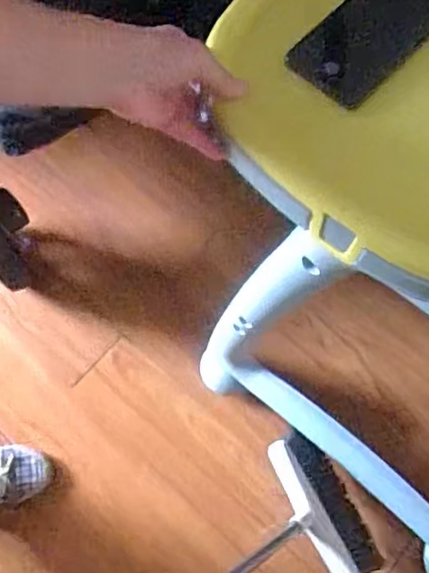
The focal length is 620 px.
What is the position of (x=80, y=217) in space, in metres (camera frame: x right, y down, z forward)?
(-0.269, -0.143, 1.250)

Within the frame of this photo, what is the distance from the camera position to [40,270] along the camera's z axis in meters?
1.24

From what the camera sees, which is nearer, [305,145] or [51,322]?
[305,145]

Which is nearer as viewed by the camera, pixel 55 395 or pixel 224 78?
pixel 224 78

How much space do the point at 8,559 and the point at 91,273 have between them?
0.52 meters

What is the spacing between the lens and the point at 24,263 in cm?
122.7

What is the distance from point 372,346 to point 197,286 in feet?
1.18

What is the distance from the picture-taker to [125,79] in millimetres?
406

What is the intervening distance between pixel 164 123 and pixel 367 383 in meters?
0.80

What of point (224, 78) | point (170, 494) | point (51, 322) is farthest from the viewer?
point (51, 322)

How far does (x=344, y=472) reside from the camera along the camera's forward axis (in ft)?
3.35

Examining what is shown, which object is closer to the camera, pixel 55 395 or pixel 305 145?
pixel 305 145

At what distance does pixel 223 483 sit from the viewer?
3.488 ft

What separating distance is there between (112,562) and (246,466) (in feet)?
0.88

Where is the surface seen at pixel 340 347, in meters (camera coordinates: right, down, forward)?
(0.234, 0.111, 1.154)

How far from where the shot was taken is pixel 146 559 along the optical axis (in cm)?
104.9

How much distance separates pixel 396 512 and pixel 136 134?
82.8cm

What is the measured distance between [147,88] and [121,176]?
0.85 m

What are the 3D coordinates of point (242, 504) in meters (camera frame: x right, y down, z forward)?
(0.047, 0.357, 1.047)

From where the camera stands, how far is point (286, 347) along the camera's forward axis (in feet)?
3.89

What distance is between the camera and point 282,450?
968 mm

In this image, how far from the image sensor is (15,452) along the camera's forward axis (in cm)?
107.2

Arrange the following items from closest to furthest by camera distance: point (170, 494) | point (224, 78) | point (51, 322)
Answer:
1. point (224, 78)
2. point (170, 494)
3. point (51, 322)
